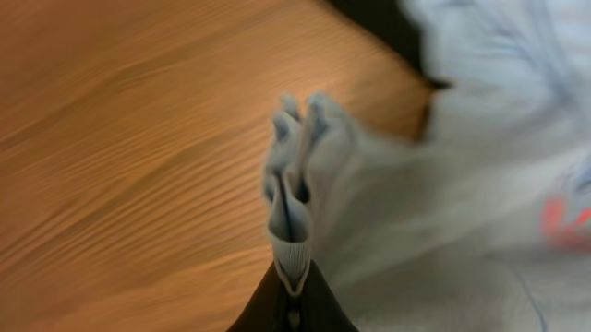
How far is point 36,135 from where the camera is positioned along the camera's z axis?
33.4cm

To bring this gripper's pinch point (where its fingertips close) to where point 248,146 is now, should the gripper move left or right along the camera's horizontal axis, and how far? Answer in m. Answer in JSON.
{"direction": "left", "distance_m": 0.043}

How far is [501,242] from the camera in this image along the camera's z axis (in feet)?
0.830

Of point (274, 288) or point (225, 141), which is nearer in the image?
point (274, 288)

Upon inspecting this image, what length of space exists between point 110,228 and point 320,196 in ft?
0.795

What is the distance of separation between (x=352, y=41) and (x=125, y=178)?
27.2 centimetres

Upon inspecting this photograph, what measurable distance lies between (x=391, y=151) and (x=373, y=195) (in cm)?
4.2

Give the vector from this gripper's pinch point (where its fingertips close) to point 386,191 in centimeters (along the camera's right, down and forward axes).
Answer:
(8.4, -1.1, 17.2)

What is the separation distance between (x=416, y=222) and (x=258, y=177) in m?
0.153

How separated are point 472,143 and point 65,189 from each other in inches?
16.44

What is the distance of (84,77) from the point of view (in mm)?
315

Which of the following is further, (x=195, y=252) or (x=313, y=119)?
(x=195, y=252)

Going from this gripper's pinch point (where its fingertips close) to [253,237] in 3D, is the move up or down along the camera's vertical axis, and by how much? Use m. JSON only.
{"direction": "down", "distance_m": 0.040}

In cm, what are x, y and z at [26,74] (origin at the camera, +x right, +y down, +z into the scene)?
(-29.2, -10.0, 32.6)

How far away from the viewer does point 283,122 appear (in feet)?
0.933

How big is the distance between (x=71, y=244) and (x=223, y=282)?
188 mm

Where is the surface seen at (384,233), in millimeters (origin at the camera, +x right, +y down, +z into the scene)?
(82, 62, 268)

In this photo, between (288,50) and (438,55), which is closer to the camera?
(438,55)

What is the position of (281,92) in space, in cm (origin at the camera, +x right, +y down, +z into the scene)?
(-1.1, -6.8, 28.4)

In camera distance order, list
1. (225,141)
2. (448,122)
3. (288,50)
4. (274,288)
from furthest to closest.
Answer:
1. (225,141)
2. (288,50)
3. (448,122)
4. (274,288)

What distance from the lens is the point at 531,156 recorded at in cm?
22.7

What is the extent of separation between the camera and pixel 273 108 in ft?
0.940

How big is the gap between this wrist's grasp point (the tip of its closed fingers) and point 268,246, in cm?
21.8

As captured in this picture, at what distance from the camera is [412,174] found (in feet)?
0.855

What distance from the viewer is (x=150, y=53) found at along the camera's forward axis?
30.0cm

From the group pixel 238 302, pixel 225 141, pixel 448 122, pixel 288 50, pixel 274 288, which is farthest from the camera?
pixel 238 302

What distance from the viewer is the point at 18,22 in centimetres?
31.9
